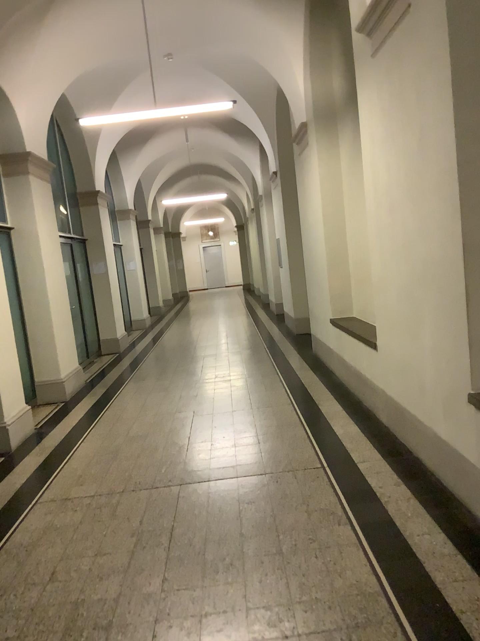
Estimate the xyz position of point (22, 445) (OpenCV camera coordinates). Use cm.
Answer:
(-191, 116, 469)

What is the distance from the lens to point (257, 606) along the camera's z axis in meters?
2.33

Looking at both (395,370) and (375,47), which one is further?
(395,370)

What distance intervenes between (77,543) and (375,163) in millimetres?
3185

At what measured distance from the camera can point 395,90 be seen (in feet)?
10.9

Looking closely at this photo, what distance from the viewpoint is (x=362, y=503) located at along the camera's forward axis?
313 cm

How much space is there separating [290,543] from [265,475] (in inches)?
35.9

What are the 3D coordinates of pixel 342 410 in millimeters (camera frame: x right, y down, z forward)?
(943, 883, 4840)

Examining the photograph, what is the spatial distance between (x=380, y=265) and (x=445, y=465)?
1.51 m

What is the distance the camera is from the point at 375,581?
2410 millimetres

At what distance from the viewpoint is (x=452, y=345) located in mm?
2896

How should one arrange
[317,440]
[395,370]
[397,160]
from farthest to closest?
[317,440] > [395,370] > [397,160]

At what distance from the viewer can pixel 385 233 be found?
3.85 m

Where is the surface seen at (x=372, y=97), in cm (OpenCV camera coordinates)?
(95, -154, 380)

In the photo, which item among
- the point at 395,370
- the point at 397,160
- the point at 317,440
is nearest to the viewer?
the point at 397,160

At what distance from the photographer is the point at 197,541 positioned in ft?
9.62

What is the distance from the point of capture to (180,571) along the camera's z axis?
2.66 m

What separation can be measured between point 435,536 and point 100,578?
5.59ft

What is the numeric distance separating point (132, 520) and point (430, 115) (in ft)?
9.46

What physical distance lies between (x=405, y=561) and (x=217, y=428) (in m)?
2.50

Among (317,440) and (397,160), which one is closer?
(397,160)

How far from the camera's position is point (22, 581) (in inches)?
106

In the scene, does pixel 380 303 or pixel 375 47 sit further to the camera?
pixel 380 303
